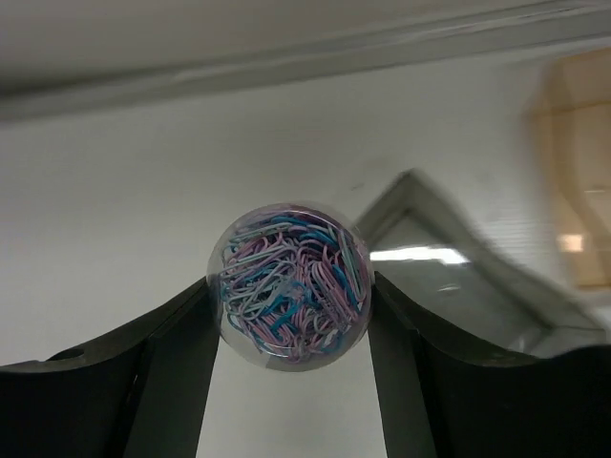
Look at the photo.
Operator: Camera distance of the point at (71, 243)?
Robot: 39.5 cm.
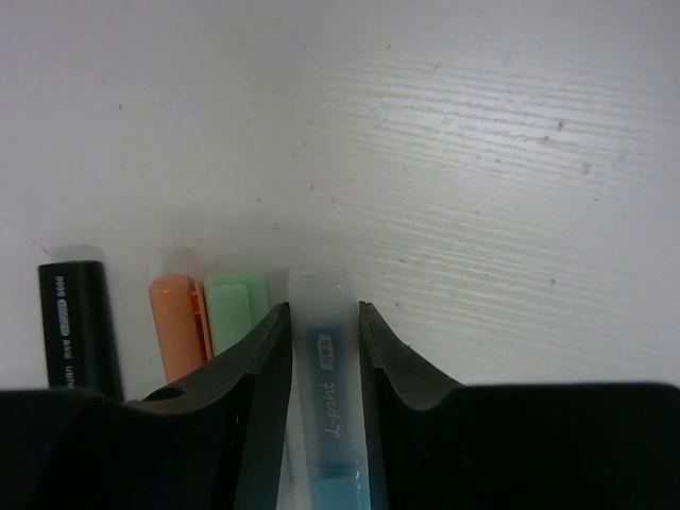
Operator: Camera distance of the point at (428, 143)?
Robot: 15.7 cm.
